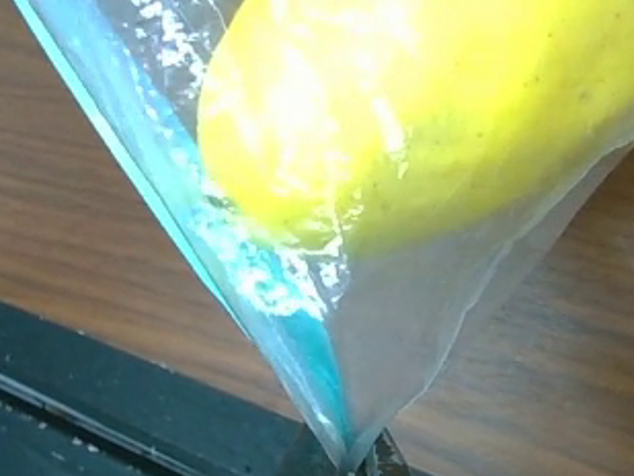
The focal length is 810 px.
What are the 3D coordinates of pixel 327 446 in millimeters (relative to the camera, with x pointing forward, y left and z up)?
(113, -1, -30)

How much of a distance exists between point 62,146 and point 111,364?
0.258 ft

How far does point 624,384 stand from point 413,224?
0.371 ft

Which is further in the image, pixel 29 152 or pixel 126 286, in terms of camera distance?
pixel 29 152

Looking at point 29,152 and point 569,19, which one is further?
point 29,152

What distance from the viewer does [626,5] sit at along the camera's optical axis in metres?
0.105

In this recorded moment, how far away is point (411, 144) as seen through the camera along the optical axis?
10.2cm

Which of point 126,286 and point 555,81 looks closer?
point 555,81

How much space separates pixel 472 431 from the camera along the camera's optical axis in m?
0.212

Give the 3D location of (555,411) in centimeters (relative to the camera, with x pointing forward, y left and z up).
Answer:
(20.0, -6.1, -4.4)

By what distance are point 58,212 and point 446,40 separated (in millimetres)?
223

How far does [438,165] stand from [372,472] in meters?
0.043

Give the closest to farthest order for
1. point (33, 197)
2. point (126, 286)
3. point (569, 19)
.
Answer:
point (569, 19) < point (126, 286) < point (33, 197)

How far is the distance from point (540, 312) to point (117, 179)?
0.495 ft

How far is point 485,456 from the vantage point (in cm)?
21.0

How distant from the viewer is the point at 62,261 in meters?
0.295

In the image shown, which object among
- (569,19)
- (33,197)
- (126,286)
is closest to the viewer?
(569,19)

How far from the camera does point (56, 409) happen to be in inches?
11.65

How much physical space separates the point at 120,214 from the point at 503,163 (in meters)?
0.198

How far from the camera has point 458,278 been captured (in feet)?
0.360

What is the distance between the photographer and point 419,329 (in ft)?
0.361

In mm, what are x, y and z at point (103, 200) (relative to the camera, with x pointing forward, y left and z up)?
(284, 73, 12)

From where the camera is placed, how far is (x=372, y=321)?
0.108m
